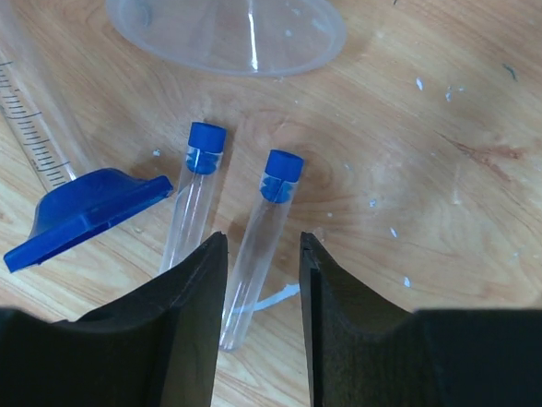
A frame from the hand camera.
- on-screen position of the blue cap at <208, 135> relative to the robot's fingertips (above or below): above
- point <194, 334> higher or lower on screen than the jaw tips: lower
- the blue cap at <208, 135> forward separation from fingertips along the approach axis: 2.3 centimetres
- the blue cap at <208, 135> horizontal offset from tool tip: left by 1.9 centimetres
